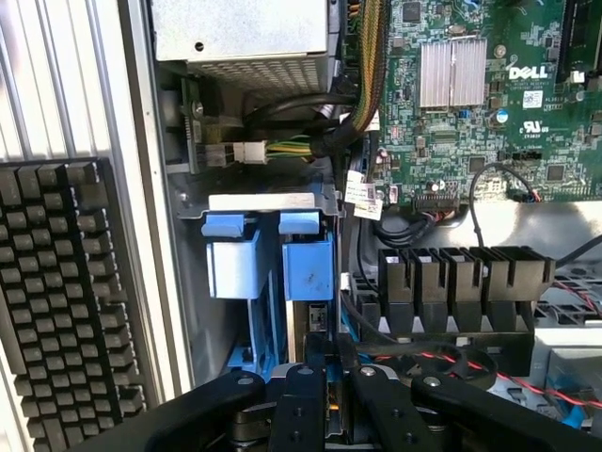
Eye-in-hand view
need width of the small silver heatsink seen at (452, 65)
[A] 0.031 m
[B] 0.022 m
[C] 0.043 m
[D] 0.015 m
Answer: C
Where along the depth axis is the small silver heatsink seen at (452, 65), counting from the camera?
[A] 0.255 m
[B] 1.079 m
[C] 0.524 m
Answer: A
